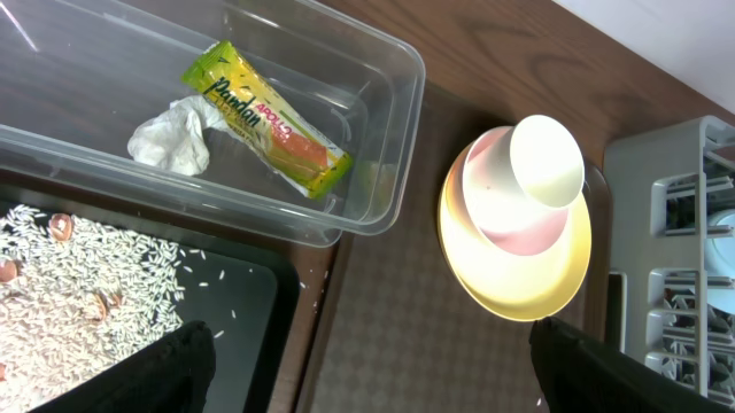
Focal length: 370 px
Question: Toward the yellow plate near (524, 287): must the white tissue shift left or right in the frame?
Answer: right

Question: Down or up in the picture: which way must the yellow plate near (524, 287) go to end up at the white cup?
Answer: up

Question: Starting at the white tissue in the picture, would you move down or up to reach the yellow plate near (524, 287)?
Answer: down

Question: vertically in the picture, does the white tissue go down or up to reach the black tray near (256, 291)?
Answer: down

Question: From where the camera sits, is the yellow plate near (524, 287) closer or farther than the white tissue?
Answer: farther

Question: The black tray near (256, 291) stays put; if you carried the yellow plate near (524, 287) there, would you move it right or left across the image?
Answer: left

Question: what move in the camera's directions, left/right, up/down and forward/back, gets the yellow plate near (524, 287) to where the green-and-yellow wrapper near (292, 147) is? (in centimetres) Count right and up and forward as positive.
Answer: (-21.7, 12.9, -7.6)

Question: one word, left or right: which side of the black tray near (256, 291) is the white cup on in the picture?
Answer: right

